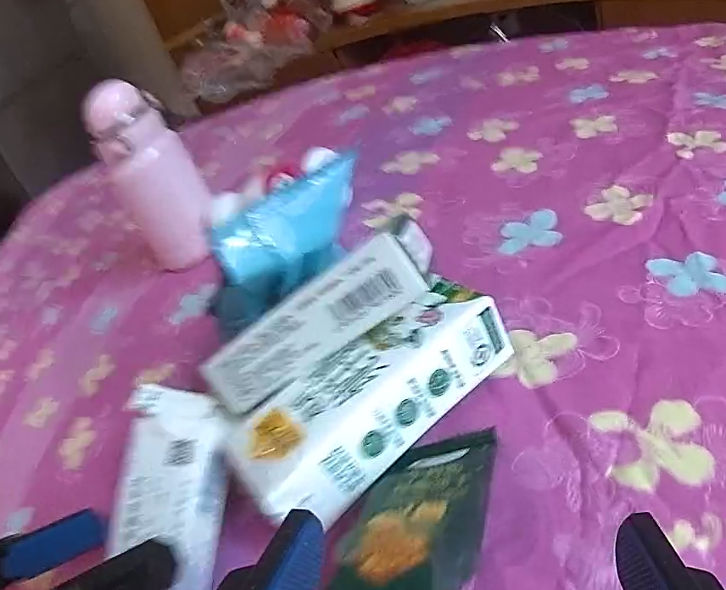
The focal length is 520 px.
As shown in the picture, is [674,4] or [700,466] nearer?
[700,466]

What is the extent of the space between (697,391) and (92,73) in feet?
7.22

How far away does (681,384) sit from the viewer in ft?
0.58

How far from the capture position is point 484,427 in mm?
201

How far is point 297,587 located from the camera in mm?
96

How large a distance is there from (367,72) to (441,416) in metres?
0.60

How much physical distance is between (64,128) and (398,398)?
1949 mm

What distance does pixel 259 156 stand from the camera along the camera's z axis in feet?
1.90

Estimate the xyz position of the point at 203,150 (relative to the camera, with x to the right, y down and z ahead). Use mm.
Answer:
(-232, -210, 708)

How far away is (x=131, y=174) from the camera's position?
370 mm

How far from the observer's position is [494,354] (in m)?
0.21

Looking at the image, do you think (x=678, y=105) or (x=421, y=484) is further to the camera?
(x=678, y=105)

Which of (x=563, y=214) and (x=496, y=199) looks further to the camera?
(x=496, y=199)

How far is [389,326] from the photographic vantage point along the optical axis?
0.21m

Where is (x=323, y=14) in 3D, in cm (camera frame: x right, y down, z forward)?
(-14.8, -81.6, 136.4)

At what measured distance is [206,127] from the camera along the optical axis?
825 millimetres

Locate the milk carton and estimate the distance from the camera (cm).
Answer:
[371,416], 18.5 cm

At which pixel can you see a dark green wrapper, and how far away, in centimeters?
(415, 533), 14.0 centimeters

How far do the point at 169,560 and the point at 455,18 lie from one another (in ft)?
4.72
